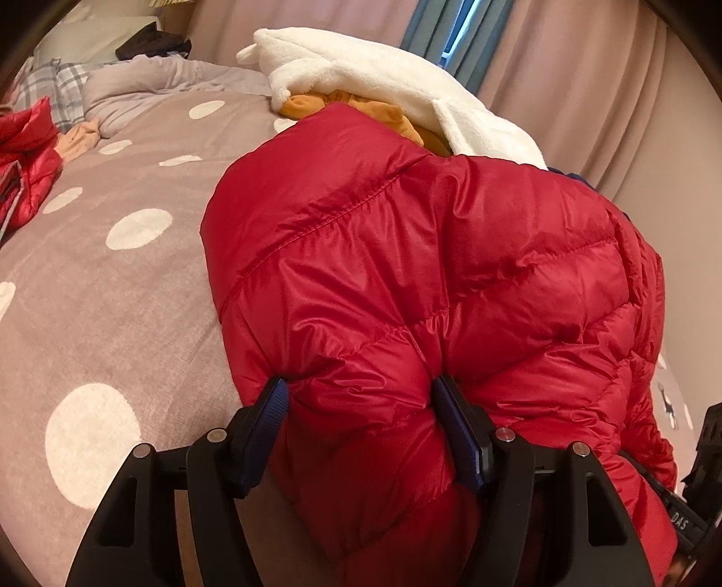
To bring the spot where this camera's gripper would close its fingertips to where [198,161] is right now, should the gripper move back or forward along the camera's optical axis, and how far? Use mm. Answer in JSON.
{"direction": "forward", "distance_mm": 160}

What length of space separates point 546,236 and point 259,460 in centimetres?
14.1

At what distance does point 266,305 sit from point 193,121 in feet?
1.517

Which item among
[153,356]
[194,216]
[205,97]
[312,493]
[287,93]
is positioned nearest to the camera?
[312,493]

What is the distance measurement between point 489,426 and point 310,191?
11.2cm

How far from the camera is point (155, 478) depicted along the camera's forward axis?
0.050 m

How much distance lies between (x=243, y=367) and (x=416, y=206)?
0.334 feet

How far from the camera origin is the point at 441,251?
0.353ft

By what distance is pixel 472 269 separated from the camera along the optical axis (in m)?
0.104

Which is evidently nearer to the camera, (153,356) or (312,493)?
(312,493)

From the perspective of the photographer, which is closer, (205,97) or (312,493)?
(312,493)

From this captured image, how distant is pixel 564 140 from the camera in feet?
2.664

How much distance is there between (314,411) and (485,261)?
88 millimetres

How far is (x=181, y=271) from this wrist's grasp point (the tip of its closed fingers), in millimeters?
143

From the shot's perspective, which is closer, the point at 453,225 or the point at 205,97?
the point at 453,225

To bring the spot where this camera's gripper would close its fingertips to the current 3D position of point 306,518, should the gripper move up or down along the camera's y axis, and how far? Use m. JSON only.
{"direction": "down", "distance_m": 0.051}

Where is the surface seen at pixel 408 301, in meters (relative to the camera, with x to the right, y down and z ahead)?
(0.019, -0.003, 0.106)

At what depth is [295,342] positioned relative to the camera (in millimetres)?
100

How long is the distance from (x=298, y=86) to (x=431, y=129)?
230mm

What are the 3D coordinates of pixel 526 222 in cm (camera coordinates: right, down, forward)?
(7.3, -3.8, 10.1)

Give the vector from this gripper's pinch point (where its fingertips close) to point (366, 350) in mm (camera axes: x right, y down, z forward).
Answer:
(3, -20, -30)

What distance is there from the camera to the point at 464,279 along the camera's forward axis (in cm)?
10.6

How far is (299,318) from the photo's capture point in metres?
0.100

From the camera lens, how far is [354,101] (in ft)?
1.165

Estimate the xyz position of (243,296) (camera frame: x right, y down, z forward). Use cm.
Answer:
(-4.9, -0.6, 11.2)

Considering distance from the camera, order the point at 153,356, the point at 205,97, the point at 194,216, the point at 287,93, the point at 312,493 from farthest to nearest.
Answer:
1. the point at 205,97
2. the point at 287,93
3. the point at 194,216
4. the point at 153,356
5. the point at 312,493

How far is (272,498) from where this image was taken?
3.77 inches
